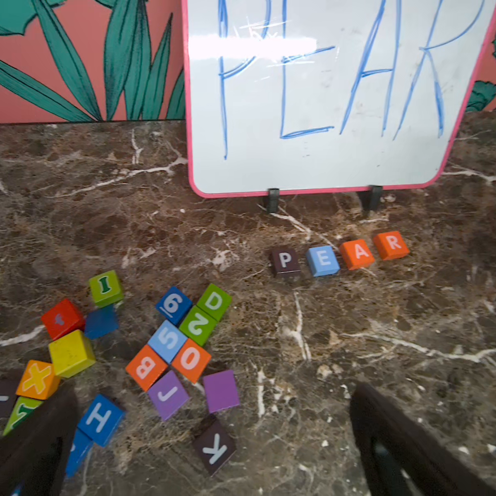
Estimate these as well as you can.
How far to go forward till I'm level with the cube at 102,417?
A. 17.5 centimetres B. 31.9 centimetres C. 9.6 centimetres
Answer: C. 9.6 centimetres
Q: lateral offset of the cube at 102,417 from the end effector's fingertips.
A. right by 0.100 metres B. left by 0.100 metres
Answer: B. left by 0.100 metres
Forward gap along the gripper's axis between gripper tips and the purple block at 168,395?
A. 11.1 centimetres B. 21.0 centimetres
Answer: A. 11.1 centimetres
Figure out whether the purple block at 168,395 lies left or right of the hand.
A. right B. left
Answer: B. left
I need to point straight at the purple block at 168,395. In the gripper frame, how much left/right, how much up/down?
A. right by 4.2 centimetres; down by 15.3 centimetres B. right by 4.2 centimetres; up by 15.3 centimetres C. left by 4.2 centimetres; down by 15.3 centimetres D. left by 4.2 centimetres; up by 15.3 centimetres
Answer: C. left by 4.2 centimetres; down by 15.3 centimetres
